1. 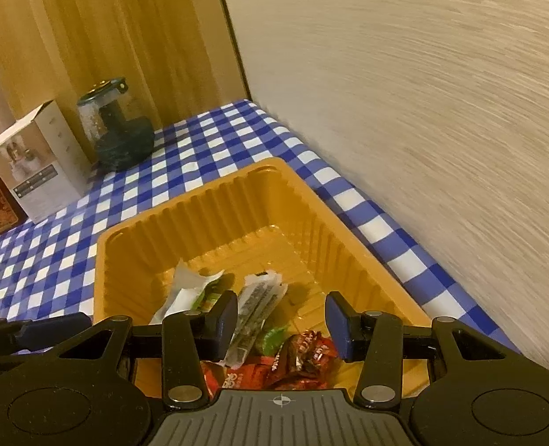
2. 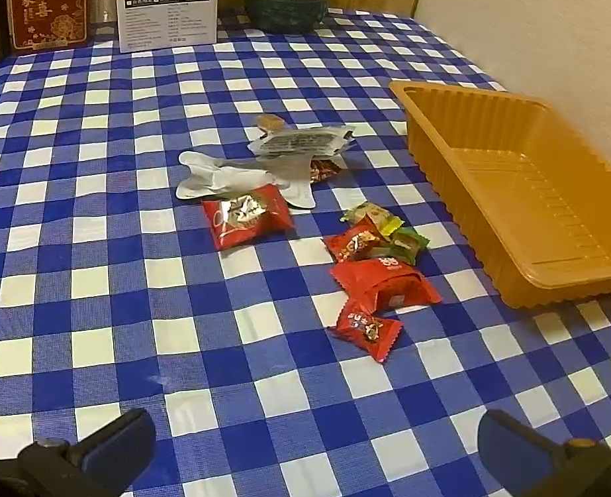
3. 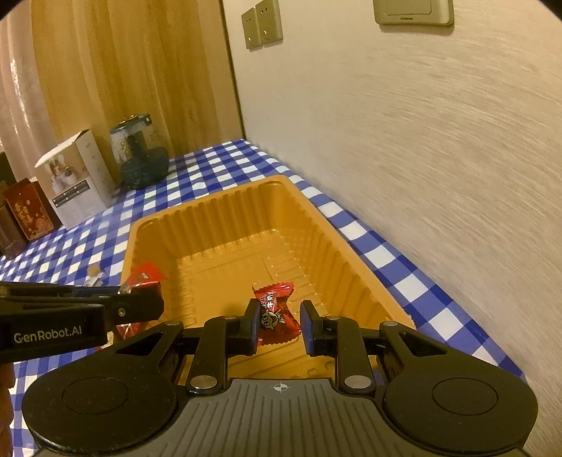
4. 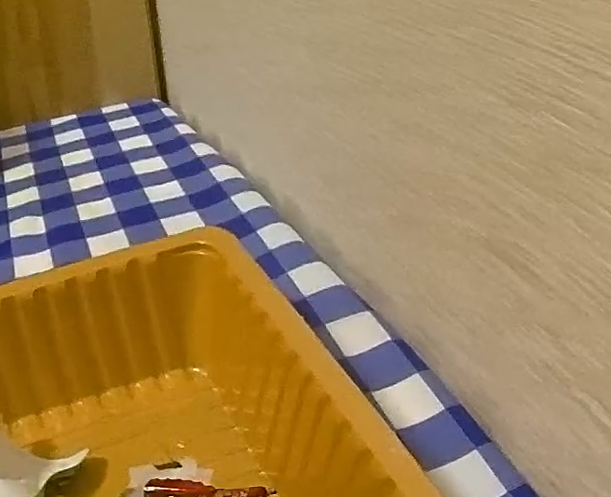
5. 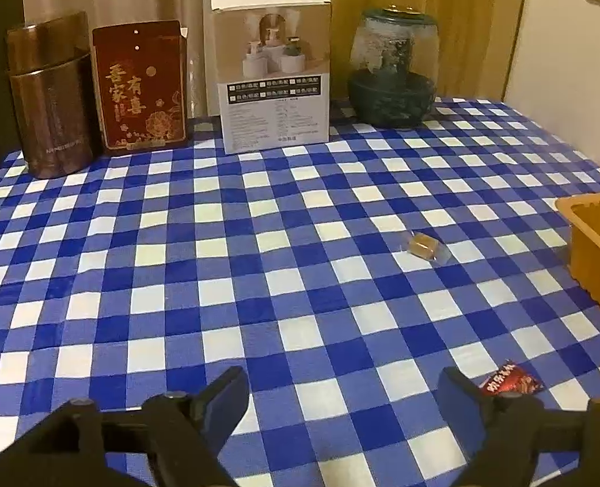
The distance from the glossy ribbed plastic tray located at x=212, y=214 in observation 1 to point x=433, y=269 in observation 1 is 9.0 inches.
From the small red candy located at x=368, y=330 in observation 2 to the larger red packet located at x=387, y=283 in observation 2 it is 1.5 inches.
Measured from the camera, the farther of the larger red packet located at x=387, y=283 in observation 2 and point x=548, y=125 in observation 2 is point x=548, y=125 in observation 2.
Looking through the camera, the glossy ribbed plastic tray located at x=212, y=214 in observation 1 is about 13.7 inches away.
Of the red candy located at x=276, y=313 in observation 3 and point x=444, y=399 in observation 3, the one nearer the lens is point x=444, y=399 in observation 3.
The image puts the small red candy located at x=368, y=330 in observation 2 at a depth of 12.3 inches.
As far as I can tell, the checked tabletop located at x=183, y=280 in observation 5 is 13.5 inches from the camera.
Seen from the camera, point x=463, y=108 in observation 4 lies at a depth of 11.4 inches.
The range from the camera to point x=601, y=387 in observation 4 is 9.6 inches.
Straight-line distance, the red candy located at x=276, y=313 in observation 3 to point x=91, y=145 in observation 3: 25.4 inches.
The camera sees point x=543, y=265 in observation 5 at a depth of 14.1 inches.
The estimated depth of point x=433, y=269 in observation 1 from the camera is 10.7 inches.
